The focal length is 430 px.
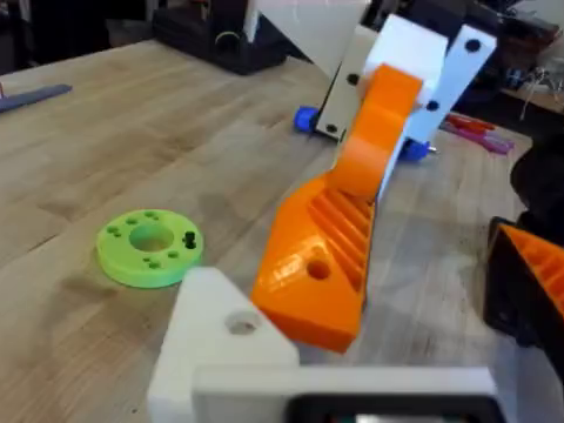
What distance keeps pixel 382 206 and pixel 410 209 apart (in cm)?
3.8

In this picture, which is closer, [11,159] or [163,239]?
[163,239]

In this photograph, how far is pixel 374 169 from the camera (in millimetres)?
159

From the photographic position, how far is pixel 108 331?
0.323m

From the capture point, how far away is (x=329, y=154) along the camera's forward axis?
24.66 inches

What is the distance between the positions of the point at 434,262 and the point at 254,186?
0.738 ft

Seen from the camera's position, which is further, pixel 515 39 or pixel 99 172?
pixel 515 39

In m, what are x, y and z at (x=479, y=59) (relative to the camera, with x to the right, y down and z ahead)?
(0.102, -0.079, 0.219)

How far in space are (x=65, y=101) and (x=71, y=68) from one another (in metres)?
0.127

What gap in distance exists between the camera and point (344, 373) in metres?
0.087

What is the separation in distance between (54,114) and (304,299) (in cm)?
56.8

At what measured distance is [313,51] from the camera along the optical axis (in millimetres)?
286

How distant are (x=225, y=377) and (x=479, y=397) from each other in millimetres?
51

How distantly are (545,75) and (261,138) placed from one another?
182.9 cm

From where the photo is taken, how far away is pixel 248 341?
104 millimetres

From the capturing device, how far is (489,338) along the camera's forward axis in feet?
1.264

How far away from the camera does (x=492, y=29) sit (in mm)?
214

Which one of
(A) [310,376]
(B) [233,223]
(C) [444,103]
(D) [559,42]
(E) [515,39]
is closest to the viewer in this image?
(A) [310,376]

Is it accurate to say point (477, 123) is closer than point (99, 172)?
No

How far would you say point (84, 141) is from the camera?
1.744ft

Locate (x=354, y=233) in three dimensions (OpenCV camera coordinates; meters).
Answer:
(0.024, 0.007, 0.141)

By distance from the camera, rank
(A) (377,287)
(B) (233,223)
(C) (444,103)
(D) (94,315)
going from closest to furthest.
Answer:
(C) (444,103) < (D) (94,315) < (A) (377,287) < (B) (233,223)

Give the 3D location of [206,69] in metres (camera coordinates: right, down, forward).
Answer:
(-0.142, -0.266, 0.812)
